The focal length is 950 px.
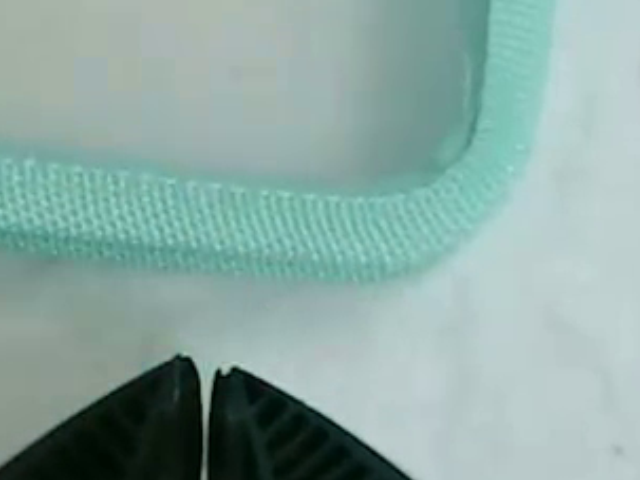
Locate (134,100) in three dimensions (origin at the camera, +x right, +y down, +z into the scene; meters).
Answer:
(-0.032, -0.024, 0.164)

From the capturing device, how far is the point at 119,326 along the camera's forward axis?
0.16 metres

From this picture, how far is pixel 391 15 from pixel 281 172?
0.112 ft

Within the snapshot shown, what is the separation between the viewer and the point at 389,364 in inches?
6.43

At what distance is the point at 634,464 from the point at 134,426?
0.299 ft

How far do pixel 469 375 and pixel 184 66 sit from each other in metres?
0.07

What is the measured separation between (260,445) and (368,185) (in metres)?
0.06

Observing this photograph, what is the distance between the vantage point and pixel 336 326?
0.535 ft

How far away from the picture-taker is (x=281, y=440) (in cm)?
11.7

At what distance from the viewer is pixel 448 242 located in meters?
0.16

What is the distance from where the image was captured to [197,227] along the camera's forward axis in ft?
0.49

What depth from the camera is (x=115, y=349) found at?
15.8 cm

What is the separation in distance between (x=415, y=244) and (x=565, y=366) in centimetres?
3.6

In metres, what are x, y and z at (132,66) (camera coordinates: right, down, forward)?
(-0.033, -0.030, 0.165)

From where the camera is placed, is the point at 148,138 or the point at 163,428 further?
the point at 148,138

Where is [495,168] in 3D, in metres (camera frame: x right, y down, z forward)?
(0.029, -0.012, 0.158)

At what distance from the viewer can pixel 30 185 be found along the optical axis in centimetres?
14.9

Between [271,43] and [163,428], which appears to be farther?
[271,43]

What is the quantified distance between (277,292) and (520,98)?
2.04 inches

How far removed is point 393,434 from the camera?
0.16 meters
